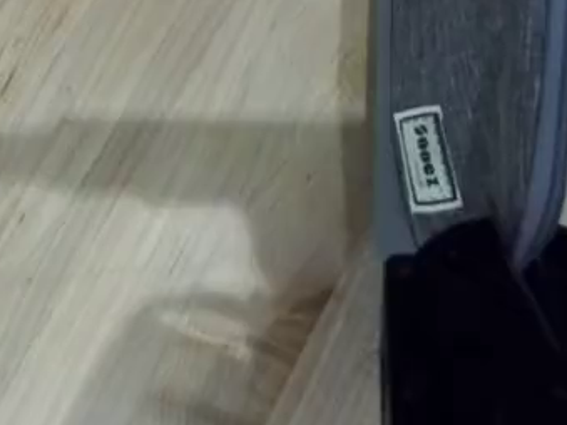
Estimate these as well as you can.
The depth of pixel (241, 266) is 248 mm.
The 3D distance between pixel (306, 107) and pixel (328, 143) comes to 17 mm.
Measured from the camera, pixel (328, 143) is 251 mm away.
Along the camera's viewing axis, pixel (146, 380) is 244 mm out.
Along the camera's viewing axis, pixel (303, 390) is 250 mm out.
As far as I can tell, pixel (166, 218) is 245 mm from the camera.
The picture puts pixel (306, 107) at a depth of 250 mm.
